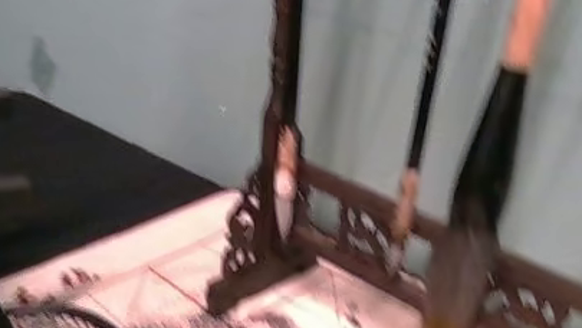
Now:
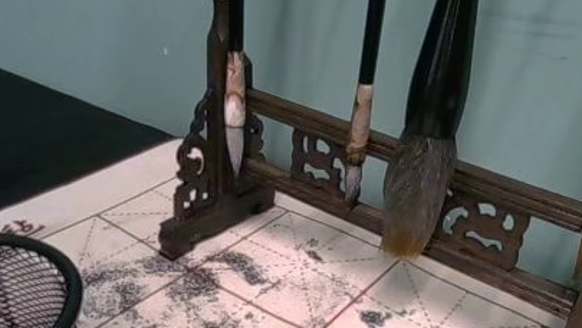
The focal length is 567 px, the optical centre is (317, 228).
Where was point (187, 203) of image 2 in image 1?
[235, 265]
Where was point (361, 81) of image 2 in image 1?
[408, 165]
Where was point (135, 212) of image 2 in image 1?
[184, 265]
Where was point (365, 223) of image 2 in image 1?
[406, 299]
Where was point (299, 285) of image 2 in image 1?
out of view
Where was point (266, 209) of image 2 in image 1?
[310, 268]
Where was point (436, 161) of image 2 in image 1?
[477, 250]
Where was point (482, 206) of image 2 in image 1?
[521, 292]
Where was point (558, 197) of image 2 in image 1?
out of view
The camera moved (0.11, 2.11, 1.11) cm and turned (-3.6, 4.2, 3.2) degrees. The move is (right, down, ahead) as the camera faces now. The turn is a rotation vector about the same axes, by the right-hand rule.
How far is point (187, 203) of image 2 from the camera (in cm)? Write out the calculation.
In image 1: (235, 265)
Lens distortion: small
Corrected for the turn = (235, 265) rotated by (3.6, -4.2, -3.2) degrees = (194, 235)
Shift in y = 235 - 203 = 32 px
Pixels from centre = 235 - 228 = 7 px
Depth = (focal length * move down - pixels from centre * move ahead) / shift = (567 * 2.11 - 7 * 1.11) / 32 = (1196.37 - 7.77) / 32 = 1188.6 / 32 = 37.1 cm
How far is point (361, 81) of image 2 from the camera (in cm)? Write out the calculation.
In image 1: (408, 165)
Lens distortion: small
Corrected for the turn = (408, 165) rotated by (3.6, -4.2, -3.2) degrees = (362, 126)
Shift in y = 126 - 81 = 45 px
Pixels from centre = 126 - 228 = -102 px
Depth = (focal length * move down - pixels from centre * move ahead) / shift = (567 * 2.11 - (-102) * 1.11) / 45 = (1196.37 - (-113.22)) / 45 = 1309.59 / 45 = 29.1 cm
